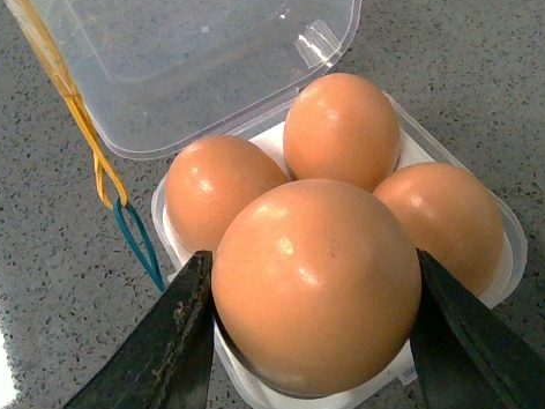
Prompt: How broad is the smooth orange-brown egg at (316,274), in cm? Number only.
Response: 3.7

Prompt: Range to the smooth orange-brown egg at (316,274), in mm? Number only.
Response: 75

